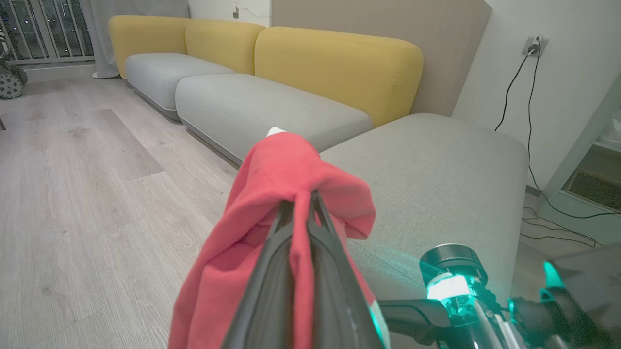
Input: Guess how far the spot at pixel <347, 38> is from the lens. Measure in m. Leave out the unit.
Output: 1.27
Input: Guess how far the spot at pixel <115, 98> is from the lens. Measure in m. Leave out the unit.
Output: 2.01
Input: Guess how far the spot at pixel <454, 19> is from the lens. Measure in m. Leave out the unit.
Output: 1.11
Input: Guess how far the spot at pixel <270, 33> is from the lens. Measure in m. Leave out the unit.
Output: 1.64
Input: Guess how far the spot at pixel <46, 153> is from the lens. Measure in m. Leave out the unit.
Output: 1.19
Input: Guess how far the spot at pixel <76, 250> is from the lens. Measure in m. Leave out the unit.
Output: 0.73
